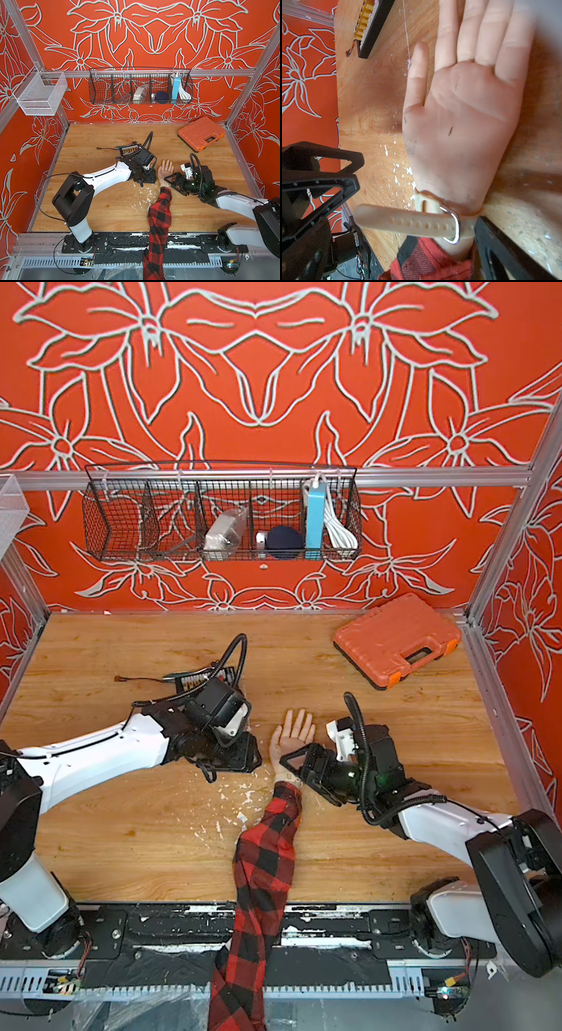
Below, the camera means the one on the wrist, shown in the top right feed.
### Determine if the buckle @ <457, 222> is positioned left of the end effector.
Nope

